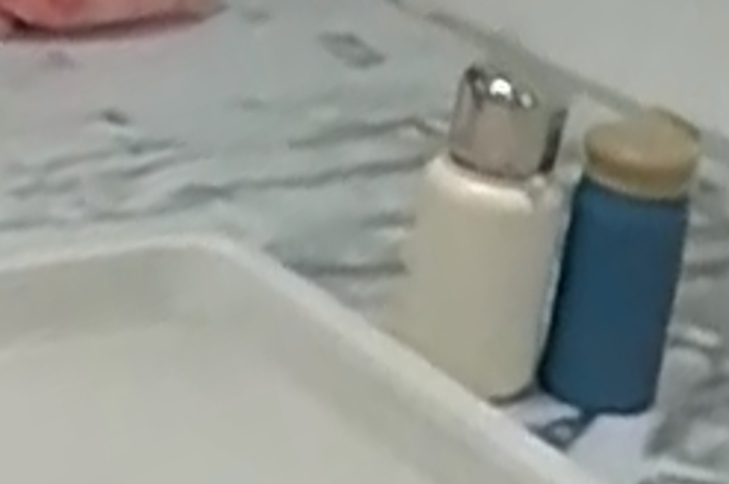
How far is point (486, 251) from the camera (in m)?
1.06
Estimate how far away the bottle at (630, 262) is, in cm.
107.7
